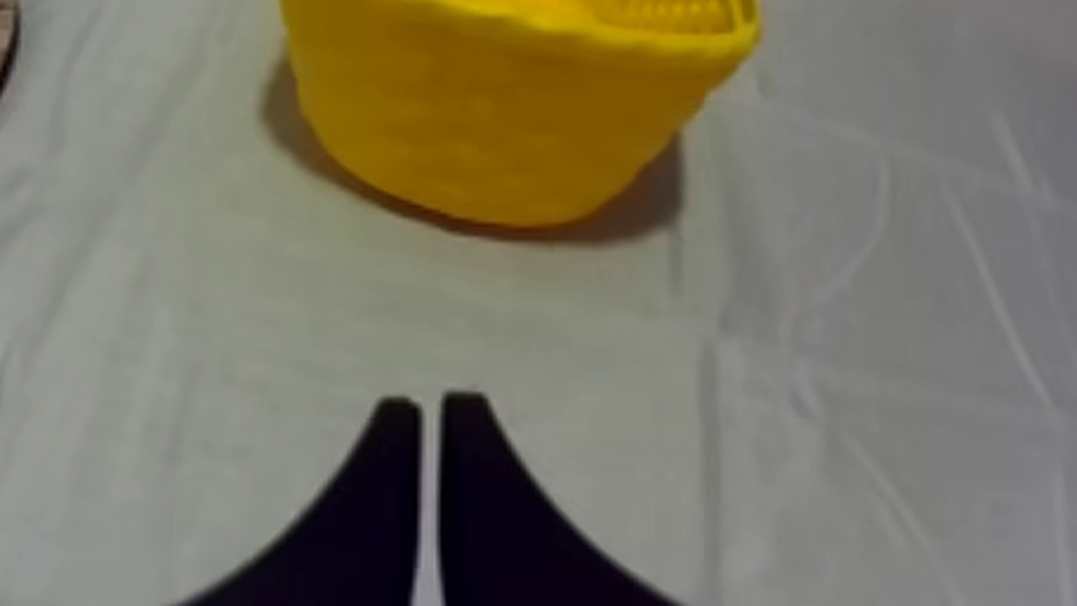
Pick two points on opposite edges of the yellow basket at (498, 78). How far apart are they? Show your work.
Real span ≈ 17.2 cm
Edges: (286, 20), (757, 20)
Apparent span = 757 - 286 = 471 px
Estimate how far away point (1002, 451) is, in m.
0.347
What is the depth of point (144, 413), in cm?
28.0
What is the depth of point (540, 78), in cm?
29.3
